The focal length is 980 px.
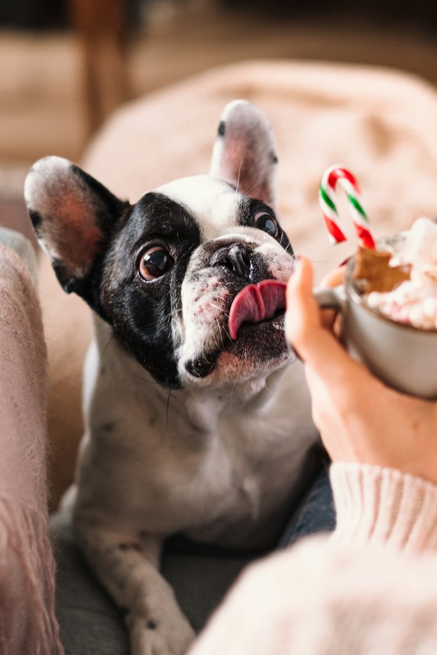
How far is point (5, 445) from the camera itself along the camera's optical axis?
722 millimetres

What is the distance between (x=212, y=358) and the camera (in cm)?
88

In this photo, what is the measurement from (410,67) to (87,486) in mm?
2954

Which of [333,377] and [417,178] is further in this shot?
[417,178]

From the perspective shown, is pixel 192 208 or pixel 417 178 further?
pixel 417 178

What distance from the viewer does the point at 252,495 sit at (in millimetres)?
1006

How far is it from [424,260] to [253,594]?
0.92 ft

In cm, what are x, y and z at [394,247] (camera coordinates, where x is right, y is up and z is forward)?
(13, 6, 74)

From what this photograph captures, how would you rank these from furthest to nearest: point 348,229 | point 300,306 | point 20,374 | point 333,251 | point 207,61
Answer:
1. point 207,61
2. point 348,229
3. point 333,251
4. point 20,374
5. point 300,306

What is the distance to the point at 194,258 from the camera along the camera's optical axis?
920mm

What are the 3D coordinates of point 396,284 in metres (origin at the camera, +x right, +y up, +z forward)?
(0.13, 0.03, 0.69)

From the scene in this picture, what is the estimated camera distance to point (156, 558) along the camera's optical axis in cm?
100

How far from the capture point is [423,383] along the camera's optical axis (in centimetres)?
67

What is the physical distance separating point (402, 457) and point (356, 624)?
0.65 ft

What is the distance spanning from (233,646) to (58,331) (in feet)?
1.90

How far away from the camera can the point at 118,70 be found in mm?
3065

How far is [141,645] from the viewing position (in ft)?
2.86

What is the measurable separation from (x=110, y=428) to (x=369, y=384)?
0.38 metres

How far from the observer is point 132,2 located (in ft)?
13.2

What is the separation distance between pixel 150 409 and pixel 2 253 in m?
0.21

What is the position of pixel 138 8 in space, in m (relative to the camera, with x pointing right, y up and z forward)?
(-0.34, 1.35, 4.11)

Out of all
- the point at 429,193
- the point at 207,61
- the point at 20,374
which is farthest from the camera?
the point at 207,61

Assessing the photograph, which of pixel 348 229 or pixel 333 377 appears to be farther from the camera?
pixel 348 229
